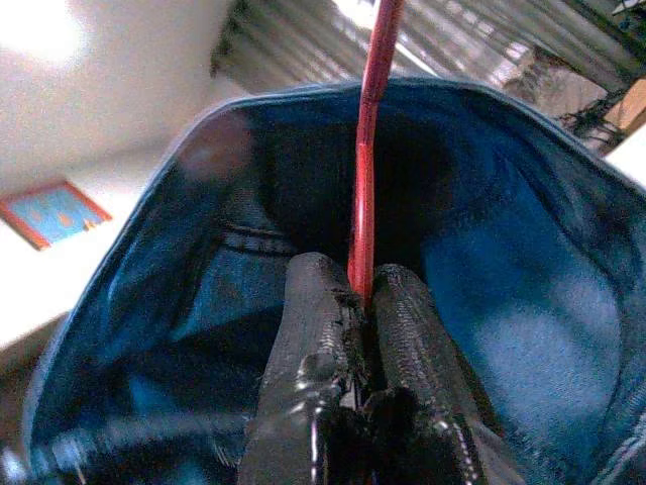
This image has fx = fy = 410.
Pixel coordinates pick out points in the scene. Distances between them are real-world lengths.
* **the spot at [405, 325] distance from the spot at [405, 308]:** 0.4 cm
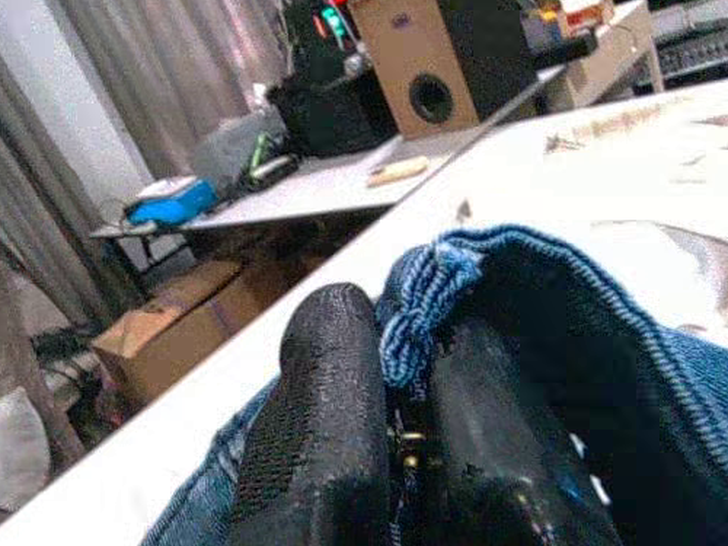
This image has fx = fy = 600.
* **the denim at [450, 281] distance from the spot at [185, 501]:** 7.3 cm
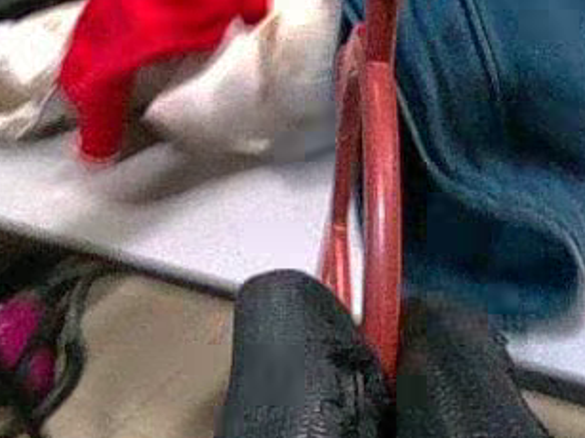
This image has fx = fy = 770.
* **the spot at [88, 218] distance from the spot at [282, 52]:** 15.7 cm
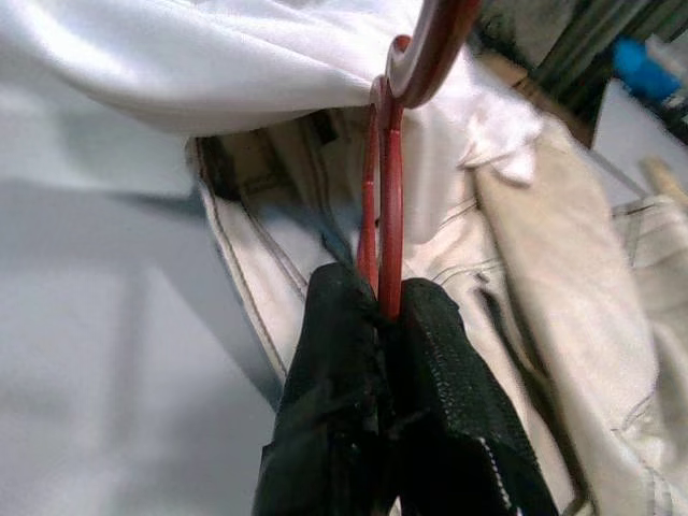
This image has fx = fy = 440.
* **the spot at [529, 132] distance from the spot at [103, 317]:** 37.0 cm
